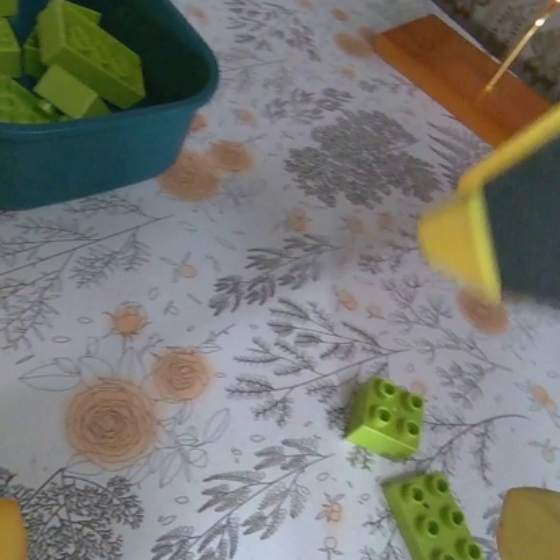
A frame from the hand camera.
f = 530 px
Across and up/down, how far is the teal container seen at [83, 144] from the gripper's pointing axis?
8.2 centimetres to the left, 4.0 centimetres up

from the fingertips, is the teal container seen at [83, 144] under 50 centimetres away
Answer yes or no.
yes

